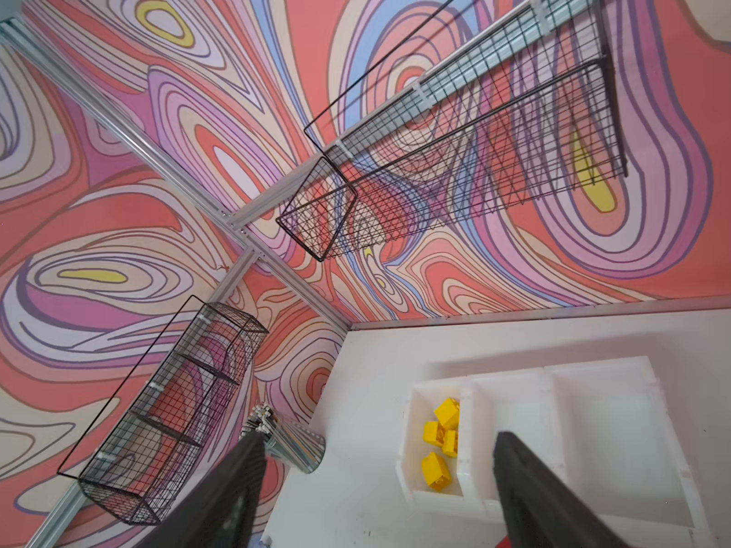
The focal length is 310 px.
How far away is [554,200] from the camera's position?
17.79 inches

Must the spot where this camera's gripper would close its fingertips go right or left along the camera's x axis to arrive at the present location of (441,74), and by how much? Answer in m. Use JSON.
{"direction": "right", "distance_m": 0.085}

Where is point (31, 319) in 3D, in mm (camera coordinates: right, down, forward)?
(-598, 76, 567)

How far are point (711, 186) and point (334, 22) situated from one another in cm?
50.6

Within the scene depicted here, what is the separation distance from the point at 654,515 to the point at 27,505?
92.9 centimetres

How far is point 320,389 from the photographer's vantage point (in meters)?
0.956

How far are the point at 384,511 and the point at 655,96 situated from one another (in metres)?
0.691

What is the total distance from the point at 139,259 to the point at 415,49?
67.8 cm

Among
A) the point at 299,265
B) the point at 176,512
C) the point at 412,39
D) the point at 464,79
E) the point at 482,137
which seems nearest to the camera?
the point at 176,512

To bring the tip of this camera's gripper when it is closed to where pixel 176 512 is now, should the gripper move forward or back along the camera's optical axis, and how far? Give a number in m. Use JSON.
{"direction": "back", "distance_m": 0.029}

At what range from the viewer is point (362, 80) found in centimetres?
44.0

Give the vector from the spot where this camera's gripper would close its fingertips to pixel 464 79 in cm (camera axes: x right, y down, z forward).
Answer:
(11.0, -25.5, 24.6)

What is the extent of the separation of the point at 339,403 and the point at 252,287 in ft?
1.233

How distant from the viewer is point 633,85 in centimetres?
32.4

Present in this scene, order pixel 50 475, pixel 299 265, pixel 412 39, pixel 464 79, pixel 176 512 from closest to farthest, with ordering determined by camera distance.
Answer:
pixel 176 512 → pixel 464 79 → pixel 412 39 → pixel 50 475 → pixel 299 265

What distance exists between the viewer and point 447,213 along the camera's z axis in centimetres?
54.9

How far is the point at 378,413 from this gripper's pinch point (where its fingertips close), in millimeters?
664

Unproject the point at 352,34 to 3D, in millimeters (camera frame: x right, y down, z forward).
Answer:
(-17, -296, 404)

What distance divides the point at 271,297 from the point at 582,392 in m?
0.744

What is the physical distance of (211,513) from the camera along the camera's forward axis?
0.215 feet

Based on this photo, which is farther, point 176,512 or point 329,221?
point 329,221

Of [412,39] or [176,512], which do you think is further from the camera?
[412,39]

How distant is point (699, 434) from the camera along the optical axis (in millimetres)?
359

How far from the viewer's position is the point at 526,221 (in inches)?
19.51

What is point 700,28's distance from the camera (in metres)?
0.276

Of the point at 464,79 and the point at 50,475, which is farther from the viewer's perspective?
the point at 50,475

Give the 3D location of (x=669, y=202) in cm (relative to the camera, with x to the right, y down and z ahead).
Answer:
(39.6, -8.8, 38.7)
